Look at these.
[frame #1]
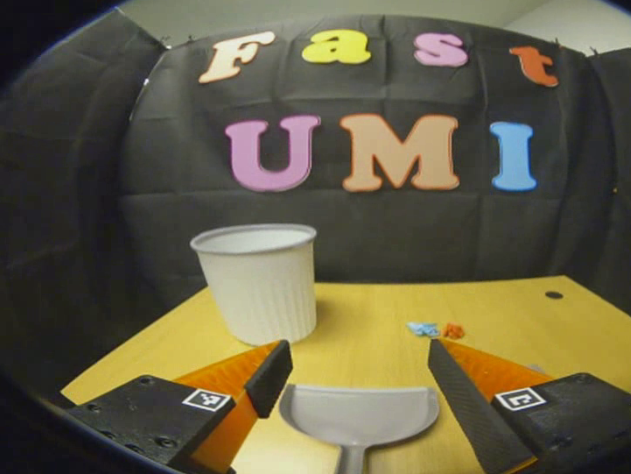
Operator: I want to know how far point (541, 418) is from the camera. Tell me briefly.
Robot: That's 4.3 cm.
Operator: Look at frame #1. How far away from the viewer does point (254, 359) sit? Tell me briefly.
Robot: It's roughly 12.4 cm from the lens.
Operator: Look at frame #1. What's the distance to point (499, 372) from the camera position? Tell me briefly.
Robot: The depth is 8.5 cm.
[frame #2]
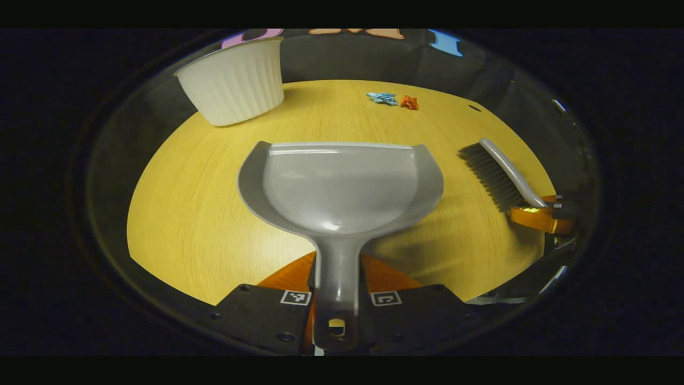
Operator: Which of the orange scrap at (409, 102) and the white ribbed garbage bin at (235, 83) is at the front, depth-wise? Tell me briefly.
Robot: I'd say the white ribbed garbage bin.
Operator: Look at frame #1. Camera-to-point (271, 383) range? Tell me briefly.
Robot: Close to 11.7 cm.
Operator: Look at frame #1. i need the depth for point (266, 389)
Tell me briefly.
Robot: Close to 11.0 cm.
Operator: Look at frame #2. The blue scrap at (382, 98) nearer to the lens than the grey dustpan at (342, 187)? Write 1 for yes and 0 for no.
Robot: 0
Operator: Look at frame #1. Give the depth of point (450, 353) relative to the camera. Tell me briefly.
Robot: Looks like 11.2 cm.
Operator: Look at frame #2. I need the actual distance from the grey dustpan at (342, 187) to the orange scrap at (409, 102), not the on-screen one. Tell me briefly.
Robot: Around 34.0 cm, point to point.
